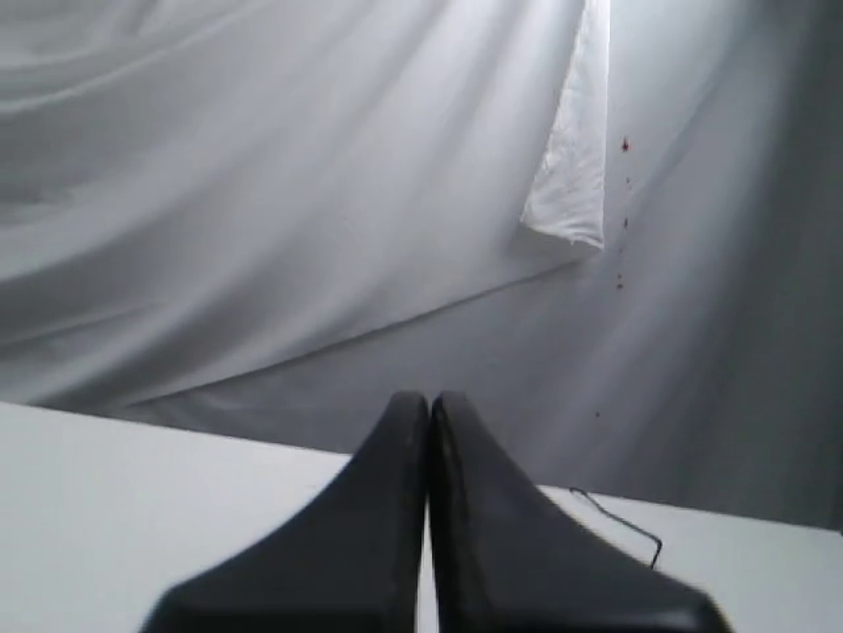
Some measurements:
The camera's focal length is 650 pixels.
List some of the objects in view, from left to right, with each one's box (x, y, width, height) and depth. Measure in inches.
- white cloth: [0, 0, 593, 404]; 50.6 in
- white cloth: [522, 0, 88, 251]; 46.0 in

